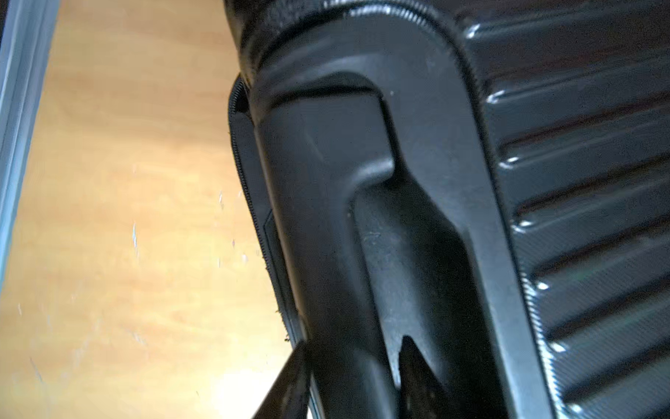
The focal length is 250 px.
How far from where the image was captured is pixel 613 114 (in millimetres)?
95

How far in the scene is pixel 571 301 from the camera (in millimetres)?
86

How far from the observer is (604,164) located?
0.308 feet

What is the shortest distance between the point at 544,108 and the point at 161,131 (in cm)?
30.7

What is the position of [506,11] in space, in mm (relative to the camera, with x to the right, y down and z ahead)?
(61, -66, 85)

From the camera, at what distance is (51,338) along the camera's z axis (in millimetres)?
232

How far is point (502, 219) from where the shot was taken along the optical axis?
0.080 m

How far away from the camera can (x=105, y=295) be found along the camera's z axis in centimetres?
24.0

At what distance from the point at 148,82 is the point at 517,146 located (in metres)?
0.325

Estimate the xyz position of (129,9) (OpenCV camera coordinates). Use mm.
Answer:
(-213, -194, 263)

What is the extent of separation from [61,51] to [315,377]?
0.369 metres

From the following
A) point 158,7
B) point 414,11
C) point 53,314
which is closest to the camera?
point 414,11

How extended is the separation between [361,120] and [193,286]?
0.248 meters

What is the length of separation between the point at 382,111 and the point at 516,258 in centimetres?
6.4

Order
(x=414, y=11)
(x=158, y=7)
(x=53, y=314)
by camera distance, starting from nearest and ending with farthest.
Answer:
(x=414, y=11), (x=53, y=314), (x=158, y=7)

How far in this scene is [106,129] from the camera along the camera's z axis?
0.251m

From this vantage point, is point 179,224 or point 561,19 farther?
point 179,224

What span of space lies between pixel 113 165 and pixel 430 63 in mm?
300

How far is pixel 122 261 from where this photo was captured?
24.4 cm

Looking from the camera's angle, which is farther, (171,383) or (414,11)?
(171,383)

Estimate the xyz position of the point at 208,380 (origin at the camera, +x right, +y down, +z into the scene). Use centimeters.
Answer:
(-12.1, 15.4, 24.5)

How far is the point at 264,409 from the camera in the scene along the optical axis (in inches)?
2.52

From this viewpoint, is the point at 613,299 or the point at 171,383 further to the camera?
the point at 171,383
